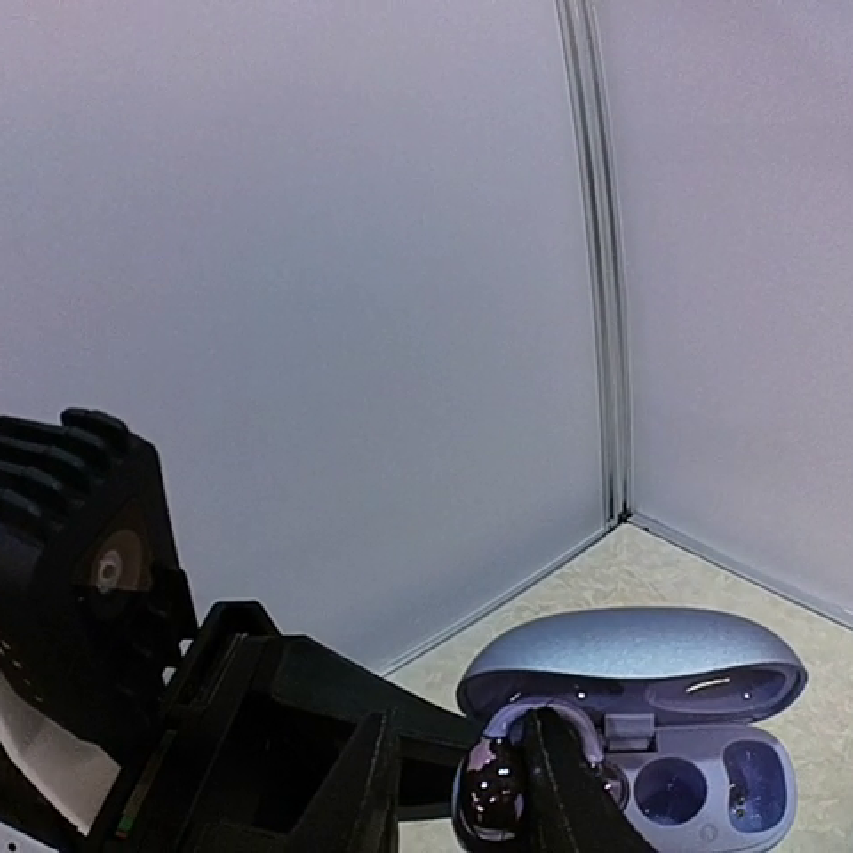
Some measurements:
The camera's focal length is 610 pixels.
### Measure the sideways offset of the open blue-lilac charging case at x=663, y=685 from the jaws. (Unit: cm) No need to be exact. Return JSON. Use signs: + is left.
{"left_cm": -4}

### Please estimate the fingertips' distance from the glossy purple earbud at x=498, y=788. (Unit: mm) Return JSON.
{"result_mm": 12}

